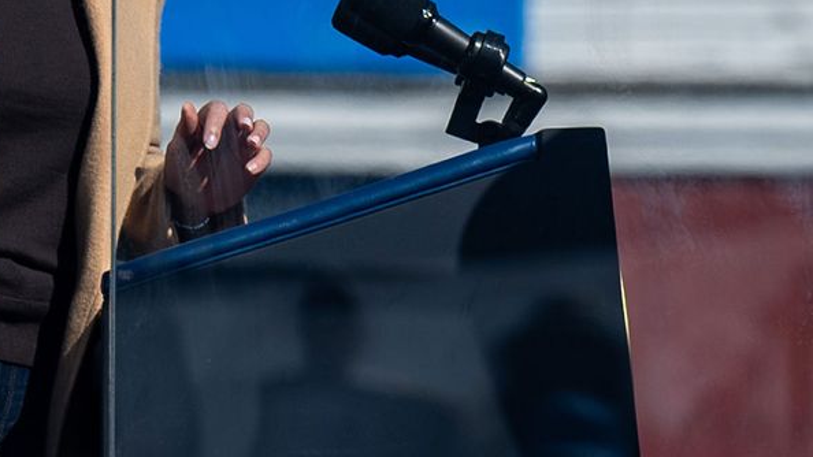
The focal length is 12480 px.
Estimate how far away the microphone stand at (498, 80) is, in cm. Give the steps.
Edge pixels: (502, 35), (467, 141)
Actual size ≈ 8.8 cm
Size in pixels = √((502 - 467)² + (141 - 35)²) = 112 px
Depth = focal length · actual size / size in pixels = 12480 · 8.8 / 112 = 980.6 cm
